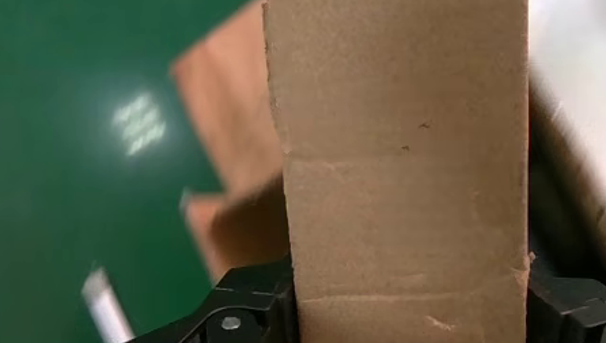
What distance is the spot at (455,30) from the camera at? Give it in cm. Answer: It's about 12.3cm away.
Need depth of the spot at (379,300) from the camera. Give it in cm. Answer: Depth: 13.4cm.
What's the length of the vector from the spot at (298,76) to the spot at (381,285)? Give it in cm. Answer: Just about 5.0cm.
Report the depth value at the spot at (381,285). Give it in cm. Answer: The spot at (381,285) sits about 13.3cm away.
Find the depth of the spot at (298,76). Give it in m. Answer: It's 0.130m away.
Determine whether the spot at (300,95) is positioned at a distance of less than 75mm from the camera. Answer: no
